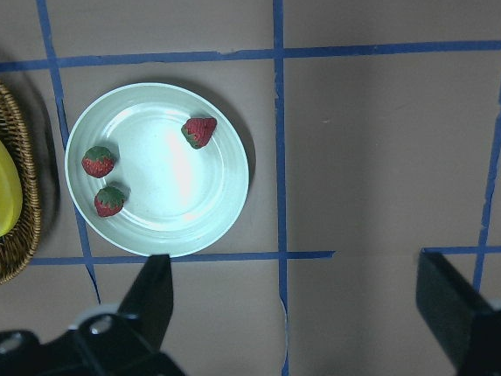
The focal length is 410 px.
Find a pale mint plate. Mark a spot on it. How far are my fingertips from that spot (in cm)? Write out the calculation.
Where the fingertips would meet: at (293, 264), depth ≈ 15.9 cm
Pale mint plate: at (185, 192), depth ≈ 46.4 cm
Forward = object depth − fingertip depth = 46.4 − 15.9 = 30.5 cm
Right of the fingertips ≈ -10.0 cm
Down from the fingertips ≈ -0.7 cm
Distance = √(forward² + right² + down²) = √(30.5² + (-10.0)² + (-0.7)²) = 32.1 cm
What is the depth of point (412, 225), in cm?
47.9
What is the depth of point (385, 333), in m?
0.526
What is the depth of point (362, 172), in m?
0.461
